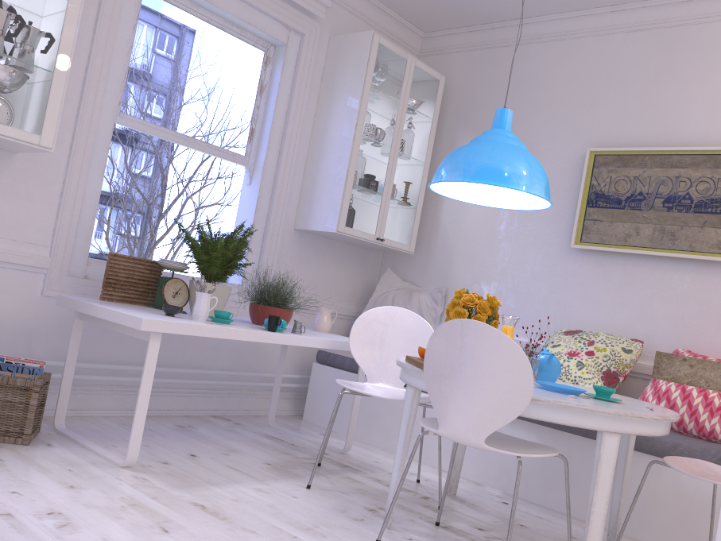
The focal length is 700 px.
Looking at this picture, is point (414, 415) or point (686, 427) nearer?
point (414, 415)

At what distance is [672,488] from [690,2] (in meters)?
2.77

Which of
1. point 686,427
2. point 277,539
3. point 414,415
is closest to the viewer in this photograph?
point 277,539

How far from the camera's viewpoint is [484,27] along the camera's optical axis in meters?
5.00

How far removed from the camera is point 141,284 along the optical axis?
3565 mm

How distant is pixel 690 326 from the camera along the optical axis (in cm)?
385

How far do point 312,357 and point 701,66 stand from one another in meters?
3.05

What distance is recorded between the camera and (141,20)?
3.91 metres

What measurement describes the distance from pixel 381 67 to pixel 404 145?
0.55 metres

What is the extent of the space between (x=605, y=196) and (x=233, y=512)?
2.87m

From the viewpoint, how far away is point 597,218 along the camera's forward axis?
423 cm

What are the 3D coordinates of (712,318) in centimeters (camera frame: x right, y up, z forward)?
(191, -26, 377)

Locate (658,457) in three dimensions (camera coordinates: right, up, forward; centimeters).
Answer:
(135, -84, 315)

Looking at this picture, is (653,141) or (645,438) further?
(653,141)

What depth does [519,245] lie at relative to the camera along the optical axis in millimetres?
4626

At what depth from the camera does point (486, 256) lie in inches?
188

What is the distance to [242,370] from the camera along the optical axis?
14.7ft

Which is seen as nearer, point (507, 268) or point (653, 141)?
point (653, 141)

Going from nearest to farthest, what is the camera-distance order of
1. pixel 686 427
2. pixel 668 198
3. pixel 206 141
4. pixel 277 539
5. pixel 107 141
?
pixel 277 539 → pixel 686 427 → pixel 107 141 → pixel 668 198 → pixel 206 141

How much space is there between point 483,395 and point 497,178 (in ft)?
3.42

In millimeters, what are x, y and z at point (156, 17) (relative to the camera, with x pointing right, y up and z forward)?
(-1139, 1410, 3973)

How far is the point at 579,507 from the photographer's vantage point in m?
3.35

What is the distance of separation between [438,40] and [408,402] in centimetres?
347
